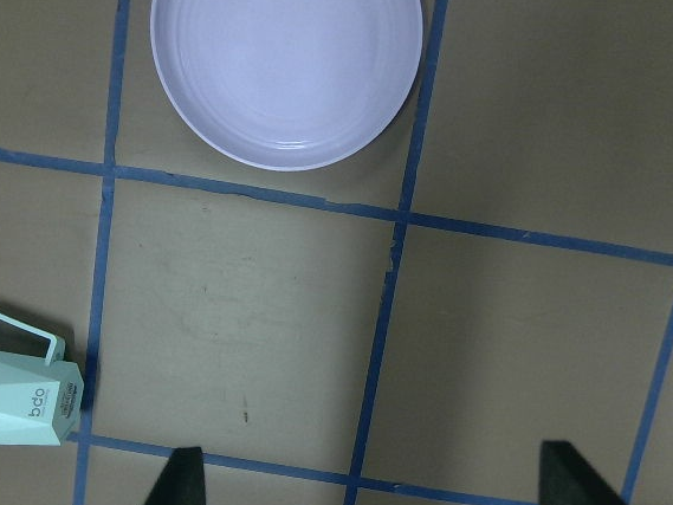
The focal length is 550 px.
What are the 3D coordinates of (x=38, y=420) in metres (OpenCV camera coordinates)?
(-0.224, 0.127, 0.406)

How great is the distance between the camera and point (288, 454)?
1.572 ft

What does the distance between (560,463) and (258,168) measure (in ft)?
1.142

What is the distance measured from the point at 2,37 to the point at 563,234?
0.470m

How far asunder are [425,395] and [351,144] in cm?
22.0

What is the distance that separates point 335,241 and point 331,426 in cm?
16.2

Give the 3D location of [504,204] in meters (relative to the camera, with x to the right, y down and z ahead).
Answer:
(0.134, -0.039, 0.443)

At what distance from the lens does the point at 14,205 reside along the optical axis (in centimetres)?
44.5

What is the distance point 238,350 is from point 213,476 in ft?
0.391

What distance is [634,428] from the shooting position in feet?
1.554

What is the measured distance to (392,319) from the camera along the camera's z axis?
0.459 m

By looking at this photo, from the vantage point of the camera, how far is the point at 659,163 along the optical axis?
1.435 ft

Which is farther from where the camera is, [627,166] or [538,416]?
[538,416]

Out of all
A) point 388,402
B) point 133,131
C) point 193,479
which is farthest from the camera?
point 388,402

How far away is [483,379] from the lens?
1.532ft

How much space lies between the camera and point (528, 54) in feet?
1.390

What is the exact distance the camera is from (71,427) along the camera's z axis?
1.474ft

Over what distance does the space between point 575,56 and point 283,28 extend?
0.734 ft

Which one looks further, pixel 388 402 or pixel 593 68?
pixel 388 402

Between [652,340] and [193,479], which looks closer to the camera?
[193,479]

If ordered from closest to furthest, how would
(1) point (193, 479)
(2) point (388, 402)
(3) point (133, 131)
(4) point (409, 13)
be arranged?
(1) point (193, 479)
(4) point (409, 13)
(3) point (133, 131)
(2) point (388, 402)

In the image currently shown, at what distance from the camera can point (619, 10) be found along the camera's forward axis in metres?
0.419

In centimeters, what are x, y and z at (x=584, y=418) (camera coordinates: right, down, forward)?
(21.3, 14.2, 47.2)
